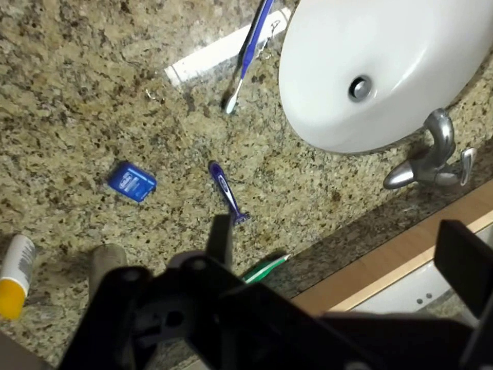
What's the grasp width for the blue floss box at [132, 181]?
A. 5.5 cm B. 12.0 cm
A.
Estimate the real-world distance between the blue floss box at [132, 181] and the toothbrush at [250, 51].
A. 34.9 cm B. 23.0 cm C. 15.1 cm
B.
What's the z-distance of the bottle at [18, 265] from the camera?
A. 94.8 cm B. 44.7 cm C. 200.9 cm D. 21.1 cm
B.
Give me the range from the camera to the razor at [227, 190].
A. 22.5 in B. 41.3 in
A.
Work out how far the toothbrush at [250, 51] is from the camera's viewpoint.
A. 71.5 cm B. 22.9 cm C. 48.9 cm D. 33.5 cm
C.
